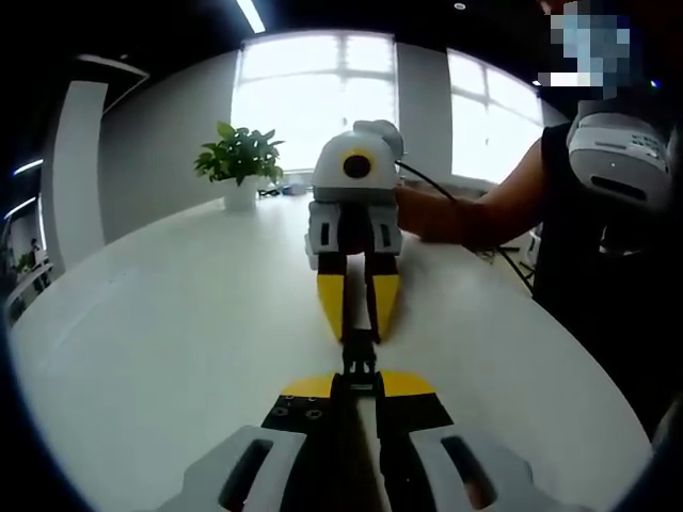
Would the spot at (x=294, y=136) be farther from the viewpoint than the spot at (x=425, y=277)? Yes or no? Yes
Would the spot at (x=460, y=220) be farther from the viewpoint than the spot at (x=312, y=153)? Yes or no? No
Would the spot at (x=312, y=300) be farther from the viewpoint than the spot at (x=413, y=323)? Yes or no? Yes
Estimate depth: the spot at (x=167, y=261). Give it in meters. 0.309
